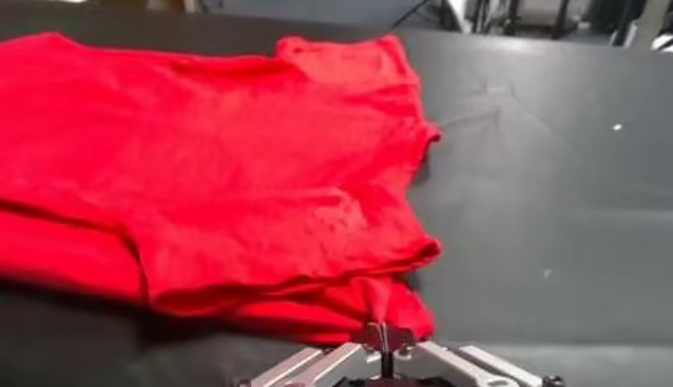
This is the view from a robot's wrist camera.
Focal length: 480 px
**Question:** how far away is point (342, 20) from the shirt located at (184, 165)
Answer in cm.
**Answer:** 335.9

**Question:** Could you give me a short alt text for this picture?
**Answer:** A robot gripper reaches the edge of a red garment lying on a dark table.

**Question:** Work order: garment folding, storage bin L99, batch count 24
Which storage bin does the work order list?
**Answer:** L99

**Question:** closest to cam between point (607, 84) and the shirt located at (184, 165)?
**Answer:** shirt located at (184, 165)

**Question:** What's the range from the camera to point (665, 383) in cm?
**Answer:** 21.8

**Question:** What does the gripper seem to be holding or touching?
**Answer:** The edge of the red fabric

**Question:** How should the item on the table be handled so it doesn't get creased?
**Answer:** Smooth it flat before folding

**Question:** Depth to point (444, 191), please. Answer in cm.
**Answer:** 34.9

